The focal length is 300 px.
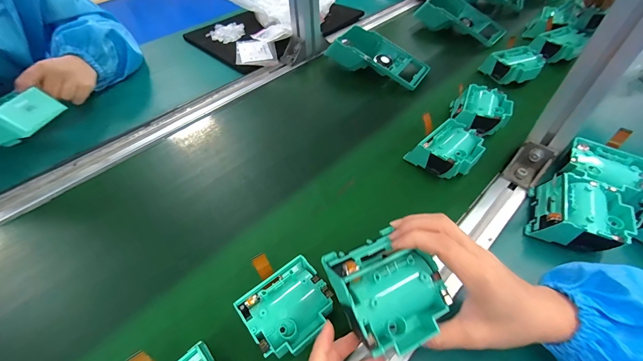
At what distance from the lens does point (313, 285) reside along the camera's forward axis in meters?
0.269

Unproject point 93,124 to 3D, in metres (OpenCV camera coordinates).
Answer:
(-0.379, -0.093, 0.501)

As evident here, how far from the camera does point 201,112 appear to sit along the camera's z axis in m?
0.520

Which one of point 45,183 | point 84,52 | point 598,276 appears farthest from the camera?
point 84,52

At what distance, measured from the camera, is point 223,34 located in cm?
66.1

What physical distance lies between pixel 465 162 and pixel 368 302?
235 millimetres

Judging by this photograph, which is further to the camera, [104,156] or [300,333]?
[104,156]

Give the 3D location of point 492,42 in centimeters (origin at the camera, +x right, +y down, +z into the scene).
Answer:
(35.2, -28.5, 61.9)

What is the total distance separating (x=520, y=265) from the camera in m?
0.335

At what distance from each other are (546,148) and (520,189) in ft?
0.188

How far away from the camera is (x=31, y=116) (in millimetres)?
414

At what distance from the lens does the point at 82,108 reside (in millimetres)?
504

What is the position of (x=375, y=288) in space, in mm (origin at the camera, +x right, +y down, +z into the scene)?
(39, 78, 218)

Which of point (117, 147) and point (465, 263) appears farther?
point (117, 147)

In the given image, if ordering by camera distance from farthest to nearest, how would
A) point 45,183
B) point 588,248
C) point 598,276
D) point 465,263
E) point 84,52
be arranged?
point 84,52 → point 45,183 → point 588,248 → point 598,276 → point 465,263

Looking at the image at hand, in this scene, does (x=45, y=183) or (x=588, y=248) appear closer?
(x=588, y=248)

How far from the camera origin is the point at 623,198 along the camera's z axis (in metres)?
0.320

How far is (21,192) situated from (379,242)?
0.476 metres

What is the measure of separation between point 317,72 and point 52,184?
0.484 meters

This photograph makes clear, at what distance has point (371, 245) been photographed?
24.9cm

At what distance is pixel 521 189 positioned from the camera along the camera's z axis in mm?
375

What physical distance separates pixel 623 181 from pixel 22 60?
3.070 ft

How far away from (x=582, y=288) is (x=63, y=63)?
697 mm
